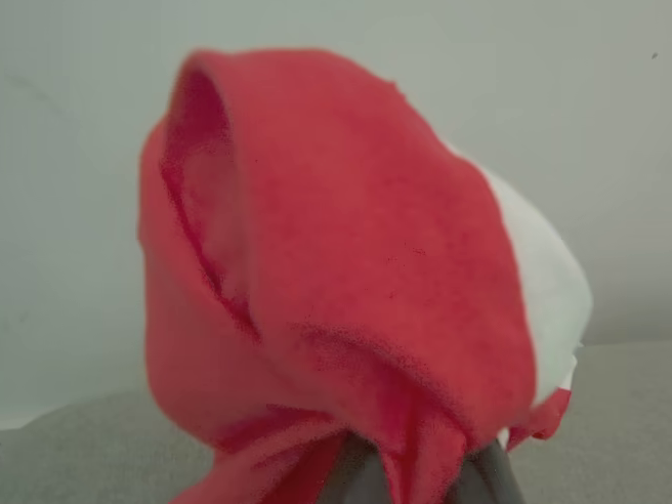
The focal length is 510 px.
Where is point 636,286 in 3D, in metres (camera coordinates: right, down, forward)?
(0.377, 0.039, 0.579)

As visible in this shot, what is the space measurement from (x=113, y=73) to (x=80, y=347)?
27.6 cm

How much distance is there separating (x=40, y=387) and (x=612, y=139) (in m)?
0.635

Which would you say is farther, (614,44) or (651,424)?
(614,44)

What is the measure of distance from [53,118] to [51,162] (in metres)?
0.036

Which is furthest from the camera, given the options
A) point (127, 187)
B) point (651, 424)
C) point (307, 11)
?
point (127, 187)

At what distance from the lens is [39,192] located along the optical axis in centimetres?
44.8

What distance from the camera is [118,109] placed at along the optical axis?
420 mm

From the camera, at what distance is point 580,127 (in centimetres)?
46.0

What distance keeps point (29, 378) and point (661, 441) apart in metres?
0.582

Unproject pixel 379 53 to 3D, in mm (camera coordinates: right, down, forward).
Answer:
(35, -154, 415)

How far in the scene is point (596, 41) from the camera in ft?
1.376

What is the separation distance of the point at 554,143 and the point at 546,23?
10.8cm

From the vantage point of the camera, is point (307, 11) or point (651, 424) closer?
point (651, 424)

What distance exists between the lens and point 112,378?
567mm

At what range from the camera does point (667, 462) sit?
25.2cm

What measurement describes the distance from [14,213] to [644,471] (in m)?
0.501

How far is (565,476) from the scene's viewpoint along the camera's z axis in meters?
0.246

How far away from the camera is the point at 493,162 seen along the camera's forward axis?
0.473 meters

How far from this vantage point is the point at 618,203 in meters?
0.510

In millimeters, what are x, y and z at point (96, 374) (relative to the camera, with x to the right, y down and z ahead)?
(-249, 130, 560)

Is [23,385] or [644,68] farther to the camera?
[23,385]

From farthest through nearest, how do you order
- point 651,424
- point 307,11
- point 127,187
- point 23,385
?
point 23,385, point 127,187, point 307,11, point 651,424
